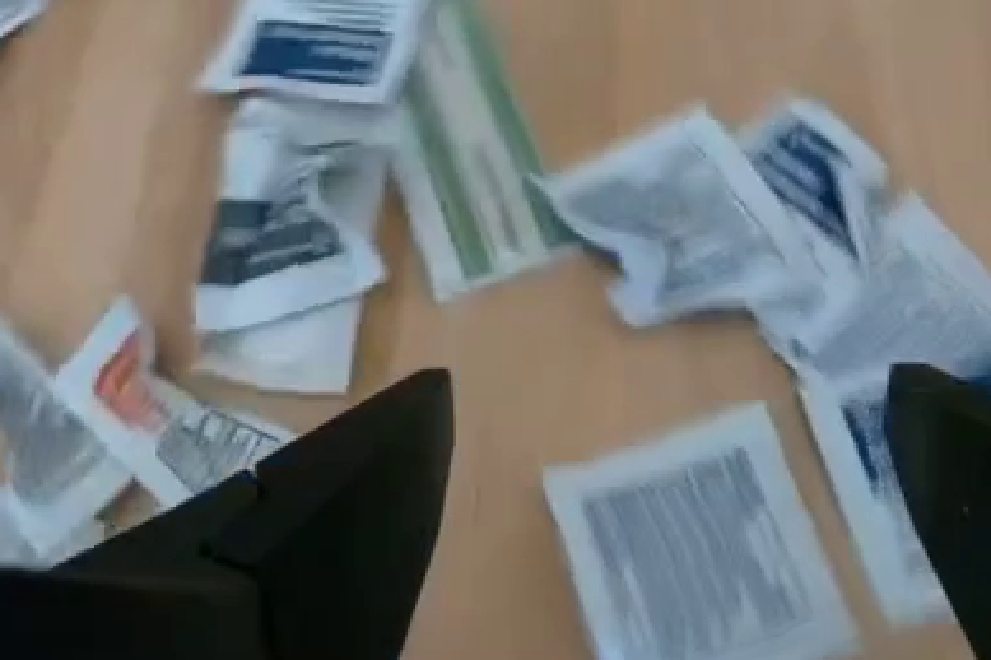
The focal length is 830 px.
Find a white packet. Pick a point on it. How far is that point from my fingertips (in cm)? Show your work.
Where the fingertips would meet: at (668, 395), depth ≈ 10.9 cm
White packet: at (717, 617), depth ≈ 16.0 cm
Forward = object depth − fingertip depth = 16.0 − 10.9 = 5.1 cm
Right of the fingertips ≈ 1.5 cm
Down from the fingertips ≈ 5.2 cm
Total distance = √(forward² + right² + down²) = √(5.1² + 1.5² + 5.2²) = 7.4 cm
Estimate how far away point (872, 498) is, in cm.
16.7
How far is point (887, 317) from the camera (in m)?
0.179
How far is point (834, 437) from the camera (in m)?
0.171
